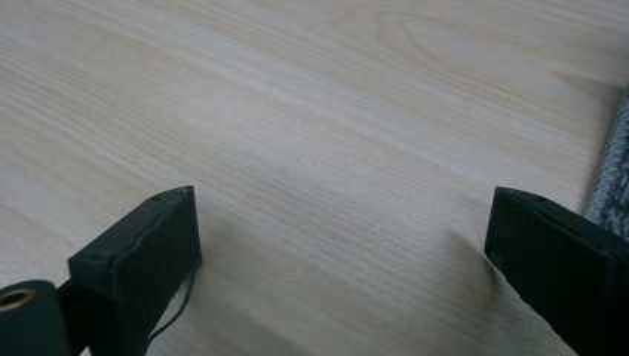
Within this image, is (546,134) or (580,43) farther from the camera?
(580,43)

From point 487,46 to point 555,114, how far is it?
44 mm

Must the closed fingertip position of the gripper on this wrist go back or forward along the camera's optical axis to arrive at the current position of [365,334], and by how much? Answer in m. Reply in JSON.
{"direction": "back", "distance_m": 0.021}

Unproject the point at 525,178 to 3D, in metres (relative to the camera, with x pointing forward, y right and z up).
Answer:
(0.116, 0.078, 0.000)

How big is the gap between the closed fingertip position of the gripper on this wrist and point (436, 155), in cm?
4.2

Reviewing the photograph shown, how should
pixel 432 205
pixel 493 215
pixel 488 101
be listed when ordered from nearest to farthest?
1. pixel 493 215
2. pixel 432 205
3. pixel 488 101

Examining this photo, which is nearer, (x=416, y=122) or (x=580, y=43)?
(x=416, y=122)

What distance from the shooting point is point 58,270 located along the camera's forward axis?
0.098m

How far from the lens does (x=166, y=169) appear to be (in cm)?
11.5

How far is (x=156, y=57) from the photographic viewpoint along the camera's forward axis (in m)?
0.141

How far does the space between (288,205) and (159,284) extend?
0.163 feet

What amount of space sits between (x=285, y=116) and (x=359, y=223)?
5.2cm

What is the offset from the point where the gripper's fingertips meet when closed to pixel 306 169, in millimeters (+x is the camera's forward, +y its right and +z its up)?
(4, -11, 12)

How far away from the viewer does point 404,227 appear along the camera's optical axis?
0.107m

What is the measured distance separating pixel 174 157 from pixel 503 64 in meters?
0.145

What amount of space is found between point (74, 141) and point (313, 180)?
9.1cm

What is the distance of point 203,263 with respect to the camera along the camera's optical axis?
0.100 meters

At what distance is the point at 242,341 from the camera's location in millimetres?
90

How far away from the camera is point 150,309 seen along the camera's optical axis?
0.066 m

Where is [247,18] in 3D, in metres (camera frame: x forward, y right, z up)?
(0.155, -0.032, 0.077)

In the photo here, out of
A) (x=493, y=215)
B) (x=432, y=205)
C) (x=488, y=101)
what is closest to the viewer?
(x=493, y=215)

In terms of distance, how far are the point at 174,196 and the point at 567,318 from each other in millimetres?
90

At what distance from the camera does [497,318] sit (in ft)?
0.309

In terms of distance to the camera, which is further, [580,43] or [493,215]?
[580,43]

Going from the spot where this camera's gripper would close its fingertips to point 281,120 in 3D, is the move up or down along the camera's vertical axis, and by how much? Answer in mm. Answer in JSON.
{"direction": "up", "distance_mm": 31}

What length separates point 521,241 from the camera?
76mm

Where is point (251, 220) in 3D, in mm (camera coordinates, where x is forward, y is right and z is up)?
(107, -20, -14)
